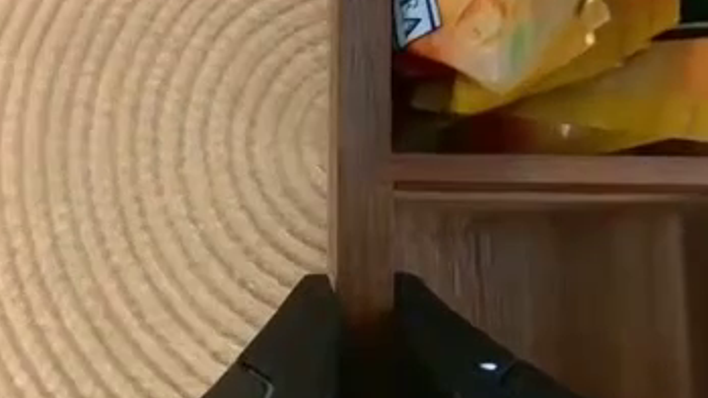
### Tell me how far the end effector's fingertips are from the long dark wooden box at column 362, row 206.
Close to 2.2 cm.

